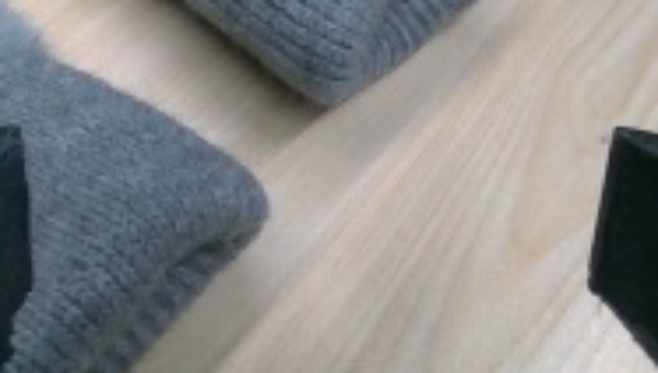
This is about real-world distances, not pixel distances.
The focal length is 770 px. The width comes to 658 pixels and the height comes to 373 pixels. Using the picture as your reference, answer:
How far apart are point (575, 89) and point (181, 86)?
0.104 meters

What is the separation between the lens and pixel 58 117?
0.139 meters

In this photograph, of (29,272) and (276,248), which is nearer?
(29,272)

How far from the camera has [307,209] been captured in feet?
0.568

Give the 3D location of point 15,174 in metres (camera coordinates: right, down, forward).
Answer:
(-0.037, -0.001, 0.088)

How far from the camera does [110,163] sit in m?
0.134

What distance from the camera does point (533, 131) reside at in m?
0.198

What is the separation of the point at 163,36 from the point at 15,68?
0.171 ft

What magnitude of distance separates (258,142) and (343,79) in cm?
2.6

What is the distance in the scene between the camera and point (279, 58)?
0.551 feet

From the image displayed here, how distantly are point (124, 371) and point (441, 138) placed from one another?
95 mm

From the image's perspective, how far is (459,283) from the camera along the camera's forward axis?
0.171 meters

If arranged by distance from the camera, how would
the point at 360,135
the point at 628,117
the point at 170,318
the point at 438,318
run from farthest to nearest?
1. the point at 628,117
2. the point at 360,135
3. the point at 438,318
4. the point at 170,318

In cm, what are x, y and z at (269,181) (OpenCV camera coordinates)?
(-1.4, -0.1, 17.5)

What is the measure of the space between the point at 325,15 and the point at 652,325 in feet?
0.308

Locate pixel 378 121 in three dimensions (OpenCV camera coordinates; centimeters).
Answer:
(1.2, -1.6, 19.0)

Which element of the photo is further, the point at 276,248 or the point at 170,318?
the point at 276,248

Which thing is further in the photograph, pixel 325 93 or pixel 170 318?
pixel 325 93

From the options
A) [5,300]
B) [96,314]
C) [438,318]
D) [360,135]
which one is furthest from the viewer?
[360,135]

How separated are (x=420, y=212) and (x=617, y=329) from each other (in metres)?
0.047

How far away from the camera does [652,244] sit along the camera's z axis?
0.092 m

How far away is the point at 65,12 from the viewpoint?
18.9cm

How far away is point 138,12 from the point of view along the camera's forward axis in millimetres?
194
